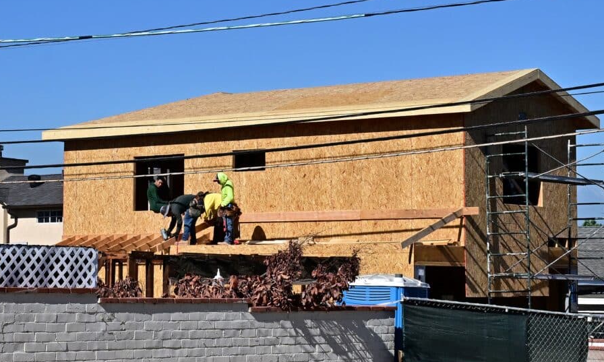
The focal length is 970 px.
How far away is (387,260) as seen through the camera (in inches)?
826

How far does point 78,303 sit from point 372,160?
13.0 m

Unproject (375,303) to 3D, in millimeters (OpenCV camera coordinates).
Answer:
(1381, 2283, 18111)

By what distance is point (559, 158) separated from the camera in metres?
28.1

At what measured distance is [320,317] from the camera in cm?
1434

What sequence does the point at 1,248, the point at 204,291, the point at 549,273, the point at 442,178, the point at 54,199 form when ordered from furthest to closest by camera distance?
the point at 54,199, the point at 549,273, the point at 442,178, the point at 204,291, the point at 1,248

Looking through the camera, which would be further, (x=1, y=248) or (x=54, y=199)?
(x=54, y=199)

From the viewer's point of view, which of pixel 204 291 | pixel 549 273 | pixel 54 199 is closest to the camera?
pixel 204 291

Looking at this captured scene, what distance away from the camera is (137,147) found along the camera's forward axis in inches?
1063

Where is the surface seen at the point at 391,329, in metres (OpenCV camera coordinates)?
(1.40, 2.34, 15.20)

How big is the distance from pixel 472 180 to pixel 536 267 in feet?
13.4

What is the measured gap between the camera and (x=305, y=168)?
2468cm

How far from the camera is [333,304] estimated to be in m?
14.7

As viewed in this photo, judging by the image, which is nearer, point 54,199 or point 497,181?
point 497,181

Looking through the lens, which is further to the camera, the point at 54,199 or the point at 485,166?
the point at 54,199

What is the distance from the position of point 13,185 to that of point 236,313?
42392 millimetres

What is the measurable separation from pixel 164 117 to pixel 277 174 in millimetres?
4161

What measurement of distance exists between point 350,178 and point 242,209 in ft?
10.4

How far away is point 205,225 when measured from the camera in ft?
83.1

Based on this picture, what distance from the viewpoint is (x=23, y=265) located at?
463 inches

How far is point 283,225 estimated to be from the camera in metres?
24.8

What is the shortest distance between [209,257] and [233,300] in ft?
33.9

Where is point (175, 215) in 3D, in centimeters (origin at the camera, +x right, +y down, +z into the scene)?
(-324, 88, 2481)
